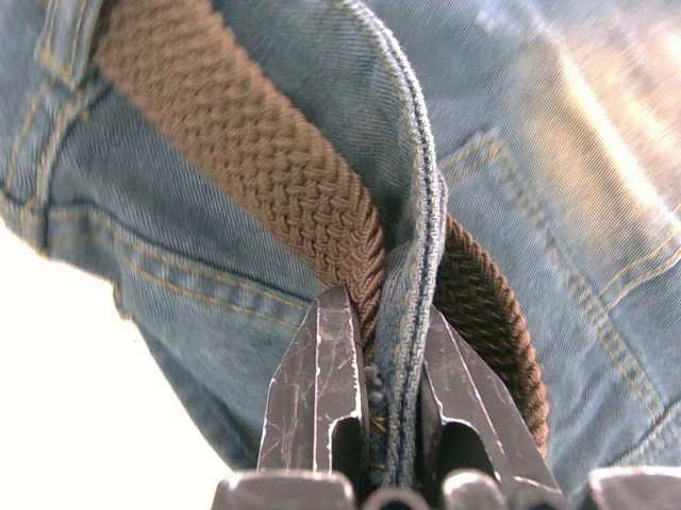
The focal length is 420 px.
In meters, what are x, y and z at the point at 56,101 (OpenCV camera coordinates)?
(-0.076, -0.041, 0.111)

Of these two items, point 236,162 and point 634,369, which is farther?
point 634,369

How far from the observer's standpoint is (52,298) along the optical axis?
0.135 m

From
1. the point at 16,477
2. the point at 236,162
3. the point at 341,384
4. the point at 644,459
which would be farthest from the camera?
the point at 644,459

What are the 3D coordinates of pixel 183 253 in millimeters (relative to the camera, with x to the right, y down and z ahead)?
(-45, 0, 119)

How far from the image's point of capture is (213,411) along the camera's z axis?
13.6cm

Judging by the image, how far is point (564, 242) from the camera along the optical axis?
0.524 ft

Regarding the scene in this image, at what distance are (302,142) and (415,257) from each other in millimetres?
41

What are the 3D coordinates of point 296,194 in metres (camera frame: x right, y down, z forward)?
(-0.011, -0.014, 0.100)

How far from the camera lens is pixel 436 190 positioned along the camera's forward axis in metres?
0.079

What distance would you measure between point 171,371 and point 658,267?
0.190 metres

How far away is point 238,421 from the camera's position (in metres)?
0.136

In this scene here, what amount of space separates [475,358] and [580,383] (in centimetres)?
11.8

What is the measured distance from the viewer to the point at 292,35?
0.099 metres

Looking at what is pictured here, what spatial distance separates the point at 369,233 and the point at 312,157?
23 mm

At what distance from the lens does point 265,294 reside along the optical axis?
12.0cm

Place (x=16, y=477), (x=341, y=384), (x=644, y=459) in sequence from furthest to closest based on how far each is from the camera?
(x=644, y=459)
(x=16, y=477)
(x=341, y=384)

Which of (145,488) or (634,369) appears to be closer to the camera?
(145,488)

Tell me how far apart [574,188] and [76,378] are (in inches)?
7.60

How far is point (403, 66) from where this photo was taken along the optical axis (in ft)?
0.278

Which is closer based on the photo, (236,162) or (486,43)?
(236,162)

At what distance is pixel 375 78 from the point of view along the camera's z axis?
8.9cm

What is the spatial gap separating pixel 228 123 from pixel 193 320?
2.35 inches
